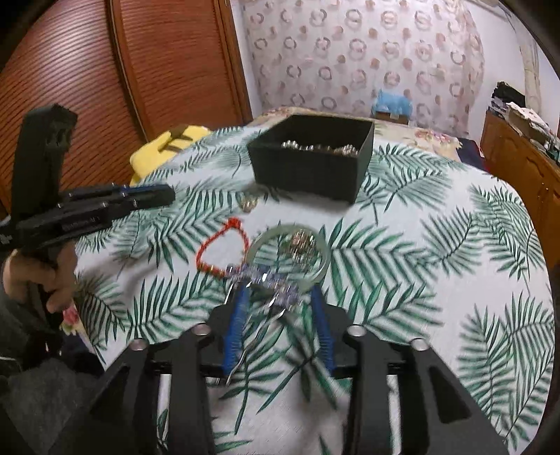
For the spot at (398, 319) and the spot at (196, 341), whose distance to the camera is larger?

the spot at (398, 319)

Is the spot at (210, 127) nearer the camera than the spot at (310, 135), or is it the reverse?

the spot at (310, 135)

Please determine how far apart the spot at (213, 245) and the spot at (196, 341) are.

148 mm

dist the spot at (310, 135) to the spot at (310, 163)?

127 mm

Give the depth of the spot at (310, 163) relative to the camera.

209 mm

